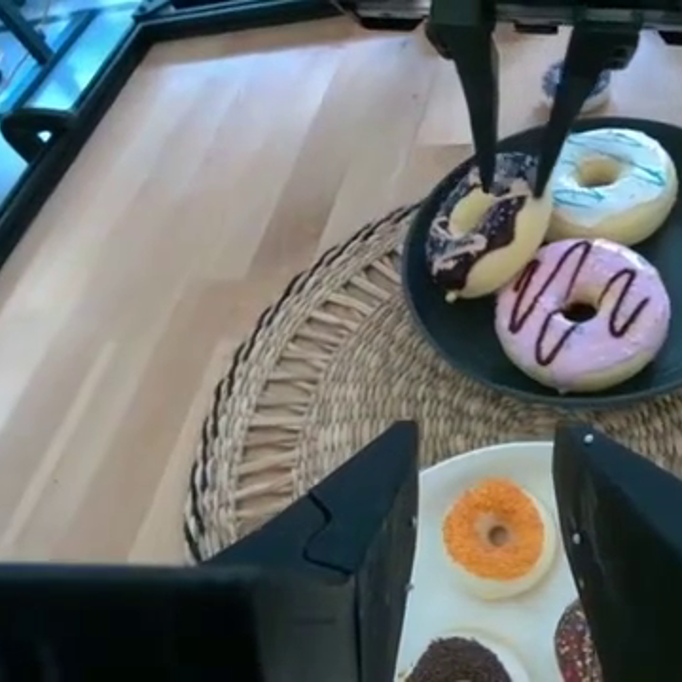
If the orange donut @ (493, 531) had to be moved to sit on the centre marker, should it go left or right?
left
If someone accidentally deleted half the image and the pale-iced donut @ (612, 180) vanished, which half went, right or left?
right
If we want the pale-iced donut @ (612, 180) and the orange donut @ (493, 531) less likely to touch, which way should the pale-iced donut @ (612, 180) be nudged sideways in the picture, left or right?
right
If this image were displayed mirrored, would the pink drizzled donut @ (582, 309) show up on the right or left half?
left
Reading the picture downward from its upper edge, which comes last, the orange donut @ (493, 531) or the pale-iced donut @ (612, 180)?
the orange donut
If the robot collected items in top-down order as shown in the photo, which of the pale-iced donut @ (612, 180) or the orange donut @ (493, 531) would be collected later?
the orange donut
